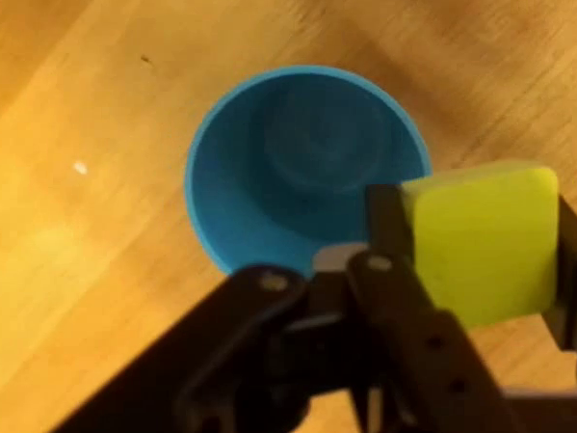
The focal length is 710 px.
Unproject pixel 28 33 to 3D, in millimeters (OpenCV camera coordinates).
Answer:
(-108, -77, 300)

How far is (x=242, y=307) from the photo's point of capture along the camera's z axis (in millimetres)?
114

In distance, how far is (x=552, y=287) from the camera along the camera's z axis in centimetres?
14.3

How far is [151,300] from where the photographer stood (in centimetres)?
33.1

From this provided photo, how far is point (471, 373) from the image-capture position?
0.296 ft

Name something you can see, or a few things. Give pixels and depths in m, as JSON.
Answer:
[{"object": "yellow block", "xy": [485, 249], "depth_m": 0.142}]

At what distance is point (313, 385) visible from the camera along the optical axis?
0.399 feet

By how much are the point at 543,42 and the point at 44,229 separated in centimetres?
23.0

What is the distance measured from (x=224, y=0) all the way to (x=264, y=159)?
2.59 inches

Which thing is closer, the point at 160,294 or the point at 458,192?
the point at 458,192

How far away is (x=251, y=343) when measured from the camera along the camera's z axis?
0.11m

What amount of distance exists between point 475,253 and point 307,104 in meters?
0.15

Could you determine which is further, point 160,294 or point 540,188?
point 160,294

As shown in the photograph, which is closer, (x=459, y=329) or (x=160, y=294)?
(x=459, y=329)

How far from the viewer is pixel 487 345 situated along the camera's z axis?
1.012 feet

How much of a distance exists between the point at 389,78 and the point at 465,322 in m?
0.16

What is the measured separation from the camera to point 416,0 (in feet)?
0.88

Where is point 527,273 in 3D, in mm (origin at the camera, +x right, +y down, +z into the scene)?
(49, 12, 143)
